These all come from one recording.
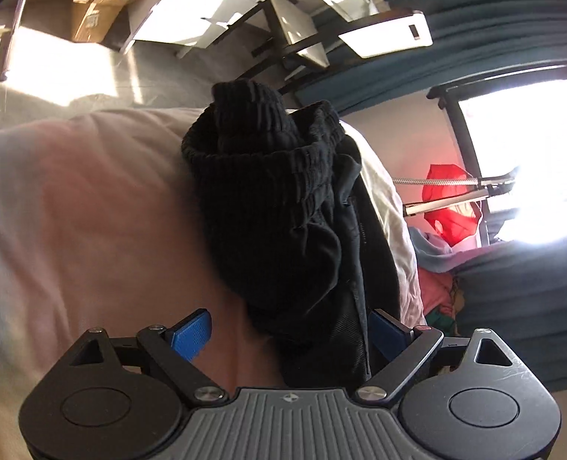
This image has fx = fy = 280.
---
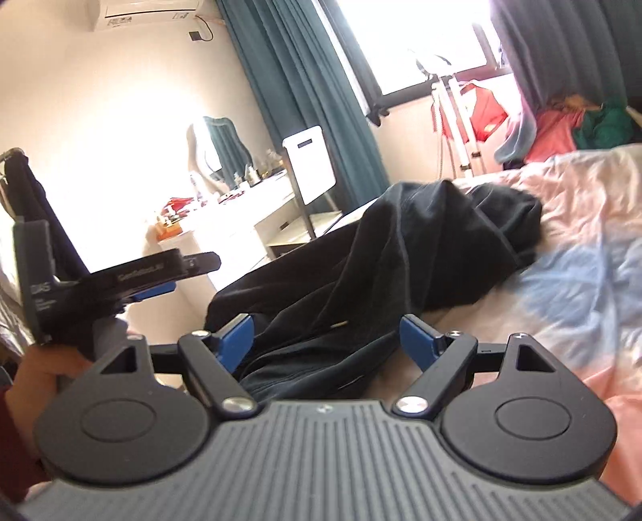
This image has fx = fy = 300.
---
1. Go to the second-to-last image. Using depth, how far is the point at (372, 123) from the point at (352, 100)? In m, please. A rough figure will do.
roughly 0.2 m
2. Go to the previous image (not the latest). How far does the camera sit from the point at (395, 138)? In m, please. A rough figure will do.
roughly 1.6 m
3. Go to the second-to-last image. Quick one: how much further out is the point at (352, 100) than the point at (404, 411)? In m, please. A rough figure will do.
roughly 1.5 m
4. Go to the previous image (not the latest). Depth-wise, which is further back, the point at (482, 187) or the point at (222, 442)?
the point at (482, 187)
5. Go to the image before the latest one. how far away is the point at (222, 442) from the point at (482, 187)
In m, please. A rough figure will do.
roughly 1.3 m
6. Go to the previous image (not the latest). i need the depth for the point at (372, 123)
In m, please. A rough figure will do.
roughly 1.6 m
